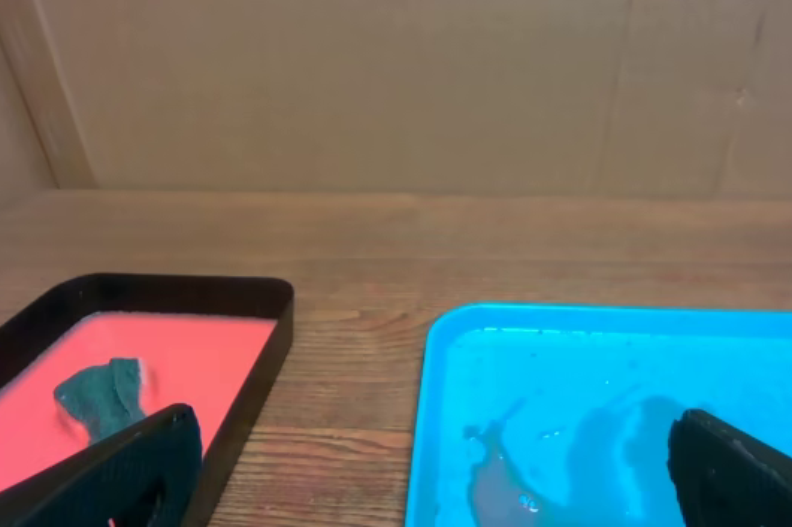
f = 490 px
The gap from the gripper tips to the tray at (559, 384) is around 9.9 inches.
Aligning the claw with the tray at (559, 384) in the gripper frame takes 3.3 inches right and 5.8 inches down.
